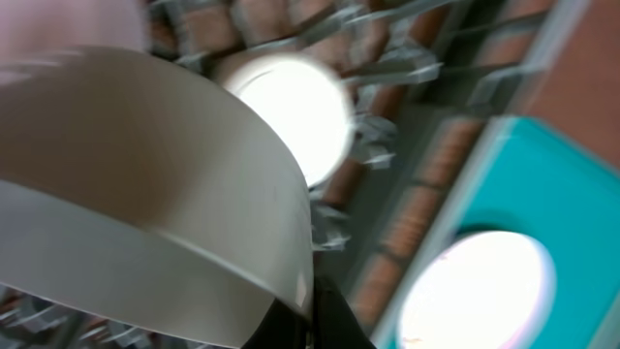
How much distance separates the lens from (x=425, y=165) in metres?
0.214

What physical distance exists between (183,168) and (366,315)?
0.597 feet

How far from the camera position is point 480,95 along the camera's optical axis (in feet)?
0.653

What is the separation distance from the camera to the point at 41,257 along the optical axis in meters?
0.116

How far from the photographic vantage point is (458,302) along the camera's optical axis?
34.2 centimetres

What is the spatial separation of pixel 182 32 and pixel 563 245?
18.56 inches

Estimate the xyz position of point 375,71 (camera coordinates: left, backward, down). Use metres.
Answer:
(-0.045, -0.219, -0.073)

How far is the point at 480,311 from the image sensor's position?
356 mm

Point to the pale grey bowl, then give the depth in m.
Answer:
(145, 174), 0.061 m

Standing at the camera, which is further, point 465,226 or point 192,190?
point 465,226

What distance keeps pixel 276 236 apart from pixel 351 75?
18.9cm

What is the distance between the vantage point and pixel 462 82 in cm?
21.7

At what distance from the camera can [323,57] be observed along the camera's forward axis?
229mm

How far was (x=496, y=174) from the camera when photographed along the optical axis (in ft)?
1.062

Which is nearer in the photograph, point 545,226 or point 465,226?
point 465,226

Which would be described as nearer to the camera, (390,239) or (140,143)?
(140,143)

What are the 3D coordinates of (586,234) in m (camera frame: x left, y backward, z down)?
(-0.349, -0.394, 0.074)

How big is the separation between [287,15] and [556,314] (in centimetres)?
49.9
